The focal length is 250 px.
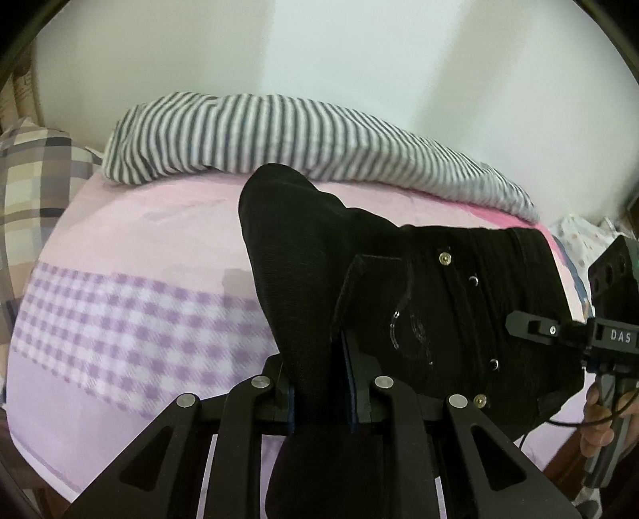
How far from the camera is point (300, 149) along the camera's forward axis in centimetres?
29.9

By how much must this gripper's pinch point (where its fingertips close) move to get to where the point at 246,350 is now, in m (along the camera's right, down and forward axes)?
(-0.062, 0.033, 0.062)

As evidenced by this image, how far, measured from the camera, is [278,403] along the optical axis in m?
0.07

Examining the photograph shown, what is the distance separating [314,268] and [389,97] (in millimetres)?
467

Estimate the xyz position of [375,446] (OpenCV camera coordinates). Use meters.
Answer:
(0.025, 0.079, 0.088)

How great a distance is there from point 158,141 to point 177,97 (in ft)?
0.24

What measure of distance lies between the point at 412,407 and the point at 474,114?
1.977 feet

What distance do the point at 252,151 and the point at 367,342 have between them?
0.28 metres

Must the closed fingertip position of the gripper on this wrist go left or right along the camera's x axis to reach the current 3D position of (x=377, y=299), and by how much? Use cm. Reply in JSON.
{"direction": "right", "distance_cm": 3.2}

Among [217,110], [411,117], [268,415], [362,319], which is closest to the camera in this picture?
[268,415]

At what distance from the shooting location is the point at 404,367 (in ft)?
0.39

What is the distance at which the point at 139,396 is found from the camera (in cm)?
14.5

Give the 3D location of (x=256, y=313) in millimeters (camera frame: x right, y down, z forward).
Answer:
(-57, 39, 213)

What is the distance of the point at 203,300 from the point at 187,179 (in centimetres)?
18.3

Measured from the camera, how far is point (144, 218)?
0.24 meters

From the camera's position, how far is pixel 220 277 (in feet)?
0.73

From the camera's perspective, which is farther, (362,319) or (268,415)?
(362,319)

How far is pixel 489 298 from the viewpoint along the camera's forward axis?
0.14 m

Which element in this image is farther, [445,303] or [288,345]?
[445,303]

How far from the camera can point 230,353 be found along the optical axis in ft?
0.62

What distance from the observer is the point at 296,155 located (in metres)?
0.31

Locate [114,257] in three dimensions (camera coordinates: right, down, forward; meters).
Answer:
(-0.227, -0.013, 0.201)

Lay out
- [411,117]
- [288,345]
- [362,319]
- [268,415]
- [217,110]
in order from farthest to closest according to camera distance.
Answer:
[411,117] → [217,110] → [362,319] → [288,345] → [268,415]

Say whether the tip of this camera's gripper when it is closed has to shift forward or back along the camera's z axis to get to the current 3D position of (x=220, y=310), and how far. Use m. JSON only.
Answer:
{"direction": "forward", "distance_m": 0.076}

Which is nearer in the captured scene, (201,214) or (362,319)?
(362,319)

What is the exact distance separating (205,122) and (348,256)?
273mm

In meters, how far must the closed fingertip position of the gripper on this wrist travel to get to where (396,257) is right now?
0.07
